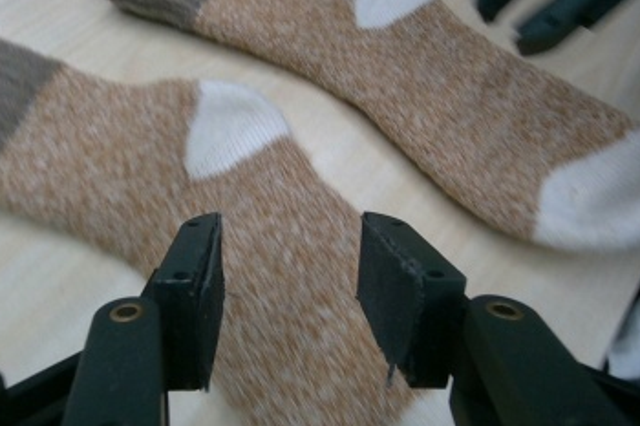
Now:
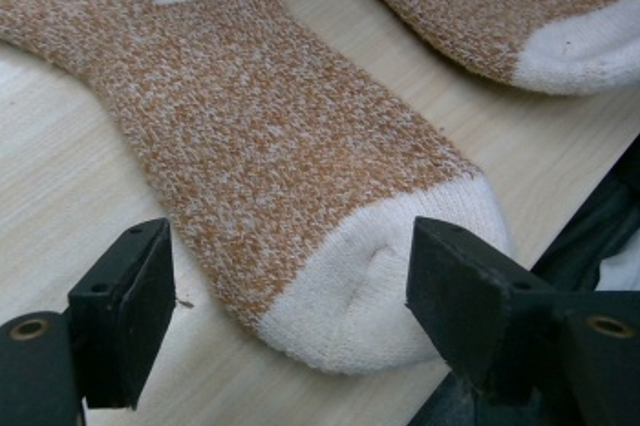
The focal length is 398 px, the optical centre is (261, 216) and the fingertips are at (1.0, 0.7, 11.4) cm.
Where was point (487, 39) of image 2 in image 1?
[504, 197]
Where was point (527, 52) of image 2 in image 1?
[542, 211]
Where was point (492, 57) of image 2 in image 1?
[512, 218]
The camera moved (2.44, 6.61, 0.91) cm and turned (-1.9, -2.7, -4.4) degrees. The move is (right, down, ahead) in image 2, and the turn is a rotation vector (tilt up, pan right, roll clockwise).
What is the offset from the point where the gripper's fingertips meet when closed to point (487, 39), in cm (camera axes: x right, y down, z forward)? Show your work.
Match in image 1: (504, 197)
Lens distortion: small
With the camera's turn undone = (504, 197) rotated by (1.9, 2.7, 4.4) degrees = (532, 203)
Parallax in y = 203 − 39 = 164 px
Pixels from centre = 203 − 216 = -13 px
Depth = (focal length × move down − pixels from centre × move ahead) / parallax = (398 × 6.61 − (-13) × 0.91) / 164 = (2630.78 − (-11.83)) / 164 = 2642.61 / 164 = 16.1 cm
Right of the camera = (x − centre x) × depth / focal length = (487 − 261) × 16.1 / 398 = 9.1 cm
Down from the camera = (y − centre y) × depth / focal length = (39 − 216) × 16.1 / 398 = -7.2 cm
Offset = (right, down, depth) − fingertips = (9.1, -7.2, 16.1) − (1.0, 0.7, 11.4) = (8.1, -7.9, 4.7) cm
Between the fingers? no
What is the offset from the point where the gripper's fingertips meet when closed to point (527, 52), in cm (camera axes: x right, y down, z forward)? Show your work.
Match in image 1: (542, 211)
Lens distortion: small
With the camera's turn undone = (542, 211) rotated by (1.9, 2.7, 4.4) degrees = (571, 220)
Parallax in y = 220 − 52 = 168 px
Pixels from centre = 220 − 216 = 4 px
Depth = (focal length × move down − pixels from centre × move ahead) / parallax = (398 × 6.61 − 4 × 0.91) / 168 = (2630.78 − 3.64) / 168 = 2627.14 / 168 = 15.6 cm
Right of the camera = (x − centre x) × depth / focal length = (527 − 261) × 15.6 / 398 = 10.4 cm
Down from the camera = (y − centre y) × depth / focal length = (52 − 216) × 15.6 / 398 = -6.4 cm
Offset = (right, down, depth) − fingertips = (10.4, -6.4, 15.6) − (1.0, 0.7, 11.4) = (9.4, -7.1, 4.2) cm
Between the fingers? no
